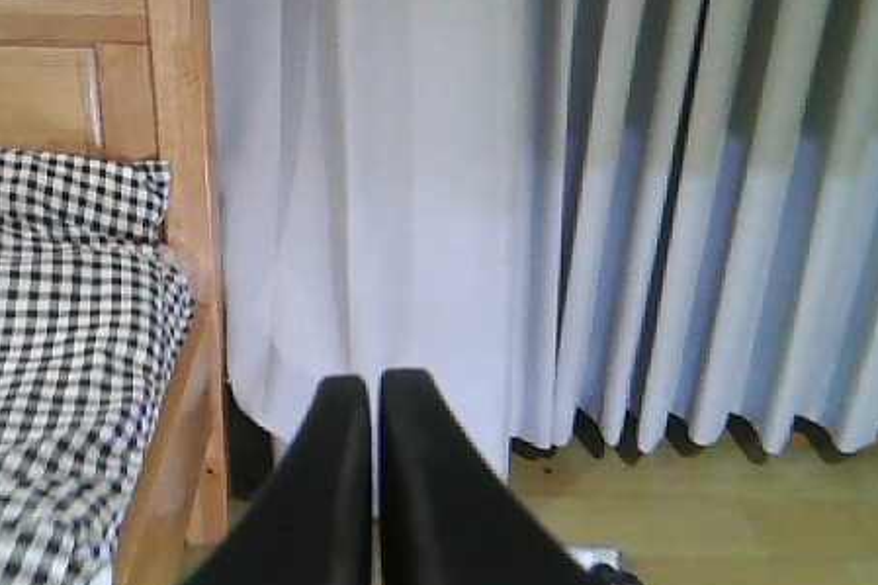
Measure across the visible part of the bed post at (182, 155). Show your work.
Actual span ≈ 6.0 cm
Edge pixels: (162, 157), (213, 154)
Span in pixels = √((213 − 162)² + (157 − 154)²) = 51 px
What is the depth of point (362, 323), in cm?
128.7
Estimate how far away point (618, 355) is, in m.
1.517
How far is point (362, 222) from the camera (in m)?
1.254
